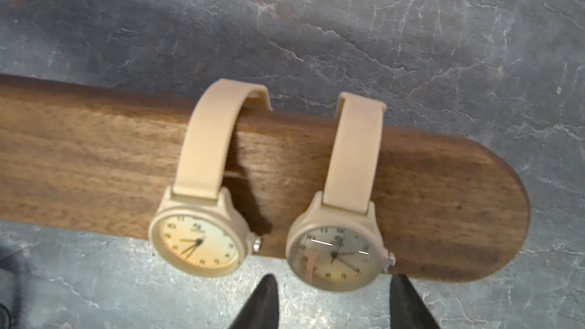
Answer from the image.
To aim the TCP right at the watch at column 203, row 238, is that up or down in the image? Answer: up
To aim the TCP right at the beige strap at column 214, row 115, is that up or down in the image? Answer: up
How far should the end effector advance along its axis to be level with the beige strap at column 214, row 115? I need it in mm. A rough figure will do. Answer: approx. 24 mm
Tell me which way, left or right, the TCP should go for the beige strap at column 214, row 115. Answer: left
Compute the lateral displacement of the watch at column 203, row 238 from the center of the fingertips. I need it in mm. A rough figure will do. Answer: 41 mm to the left
